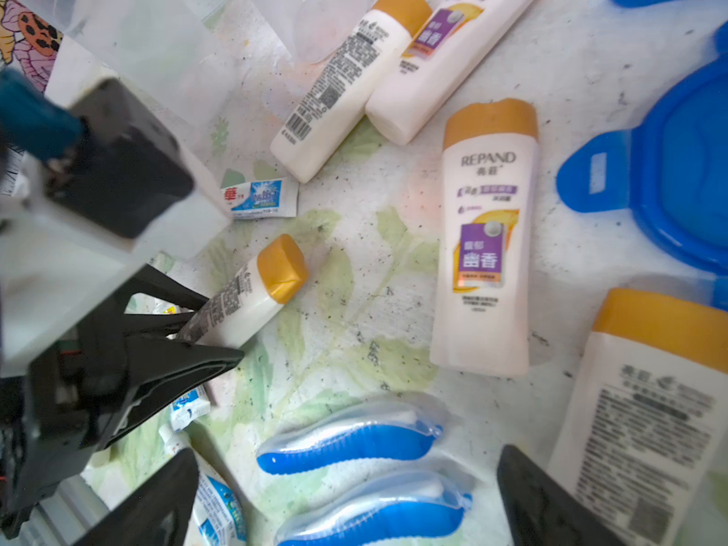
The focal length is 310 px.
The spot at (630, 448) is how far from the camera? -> 4.2 inches
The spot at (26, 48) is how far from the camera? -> 19.2 inches
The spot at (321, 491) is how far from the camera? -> 6.7 inches
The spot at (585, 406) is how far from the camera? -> 4.5 inches
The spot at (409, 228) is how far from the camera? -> 7.0 inches
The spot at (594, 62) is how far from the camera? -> 6.3 inches
